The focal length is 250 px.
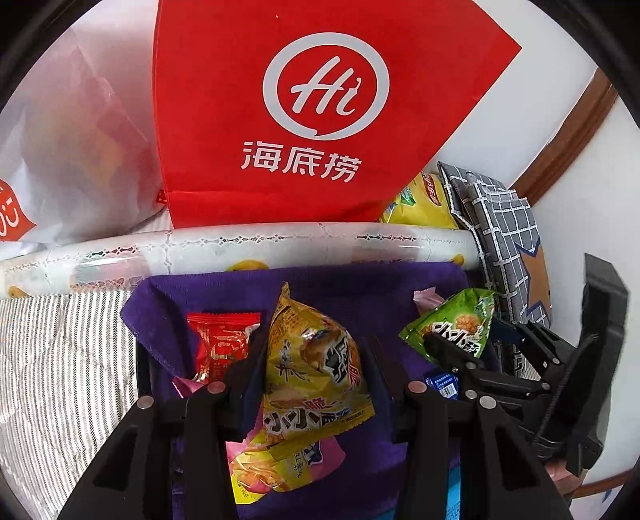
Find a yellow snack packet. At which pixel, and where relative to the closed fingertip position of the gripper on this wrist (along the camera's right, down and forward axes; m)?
[316, 372], offset (0.000, 0.000, -0.044)

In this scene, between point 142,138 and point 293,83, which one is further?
point 142,138

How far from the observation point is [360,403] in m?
0.10

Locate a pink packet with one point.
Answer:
[324,452]

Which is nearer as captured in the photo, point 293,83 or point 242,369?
point 242,369

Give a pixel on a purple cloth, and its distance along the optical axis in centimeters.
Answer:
(360, 288), 22.7 centimeters

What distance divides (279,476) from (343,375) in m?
0.08

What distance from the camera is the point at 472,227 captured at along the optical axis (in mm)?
295

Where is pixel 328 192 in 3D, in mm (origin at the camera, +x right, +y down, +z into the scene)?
(11, -76, 212)

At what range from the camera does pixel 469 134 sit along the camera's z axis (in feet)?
0.97

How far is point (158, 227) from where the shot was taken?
21.1 cm

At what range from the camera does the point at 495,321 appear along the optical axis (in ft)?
0.58

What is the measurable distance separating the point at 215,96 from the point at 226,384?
0.16 meters

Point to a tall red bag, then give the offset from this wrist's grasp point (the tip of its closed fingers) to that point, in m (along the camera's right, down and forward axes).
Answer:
[320,120], offset (0.003, -0.143, 0.016)

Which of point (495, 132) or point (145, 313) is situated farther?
point (495, 132)

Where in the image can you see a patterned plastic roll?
(280, 244)

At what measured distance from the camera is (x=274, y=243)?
0.598 ft

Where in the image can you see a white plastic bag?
[72,160]

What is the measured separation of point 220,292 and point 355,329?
121 millimetres

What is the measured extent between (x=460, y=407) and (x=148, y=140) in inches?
11.42

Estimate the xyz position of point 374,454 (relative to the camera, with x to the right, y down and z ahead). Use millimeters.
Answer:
(50, 150, 166)

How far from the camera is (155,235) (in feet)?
0.50

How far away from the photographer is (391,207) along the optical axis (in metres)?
0.27
